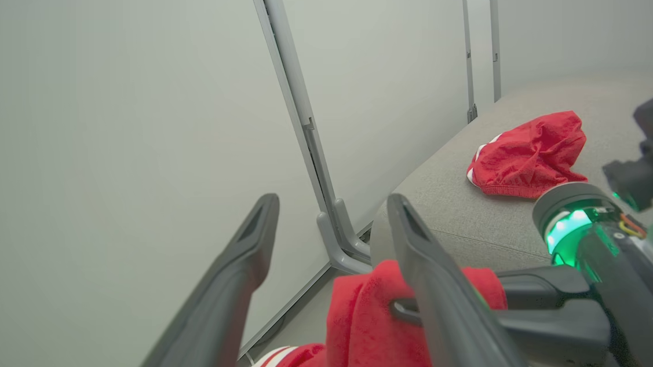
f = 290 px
Q1. What's the depth of the point at <467, 2> in this frame? Roughly is fine.
A1. about 50 in

Q2. What's the difference between how far the point at <427, 46> is and how far the point at <200, 143> is from the camera? Roughly is fine.
A2. about 21 in

Q3. What depth does the camera see the point at <602, 220> at? Roughly is fine.
A3. about 5 in

Q4. Please report the distance between the lens and the point at <432, 137>. Roughly is fine.
A4. about 48 in

Q5. How much is the distance from the point at <602, 220> to the point at <467, 2>? Roughly is fine.
A5. about 60 in

Q6. Along the viewing direction, how far away is the point at <606, 29>? Roughly is fine.
A6. about 37 in

Q7. At what distance from the camera does the point at <579, 333> appear? Roughly is fine.
A7. about 4 in

